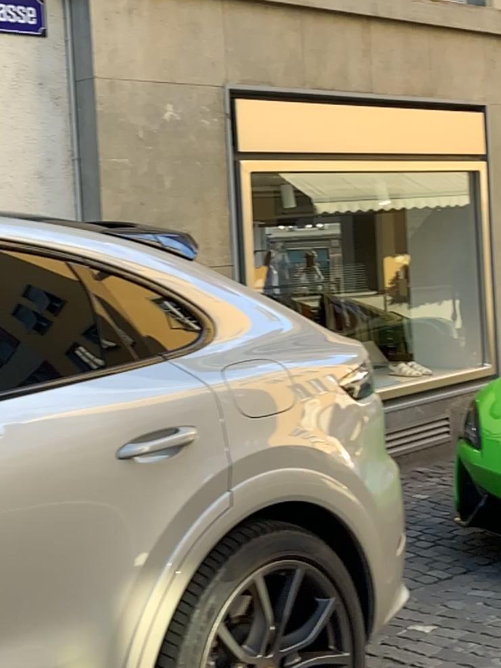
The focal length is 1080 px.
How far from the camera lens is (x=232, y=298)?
9.98 ft

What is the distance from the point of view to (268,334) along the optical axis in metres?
3.02

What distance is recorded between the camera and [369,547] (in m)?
3.11

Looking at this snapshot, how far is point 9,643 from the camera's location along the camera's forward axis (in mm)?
2261

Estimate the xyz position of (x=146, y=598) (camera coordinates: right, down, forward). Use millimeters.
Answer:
(-235, 592, 2502)

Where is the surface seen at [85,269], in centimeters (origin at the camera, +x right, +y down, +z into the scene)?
(-42, -17, 275)

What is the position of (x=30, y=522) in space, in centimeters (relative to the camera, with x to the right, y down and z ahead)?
(-46, 39, 229)

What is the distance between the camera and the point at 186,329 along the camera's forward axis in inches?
113

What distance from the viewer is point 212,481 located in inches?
104

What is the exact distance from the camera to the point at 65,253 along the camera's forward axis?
8.87ft

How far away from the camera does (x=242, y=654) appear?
2838mm

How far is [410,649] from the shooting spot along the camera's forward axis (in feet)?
13.0
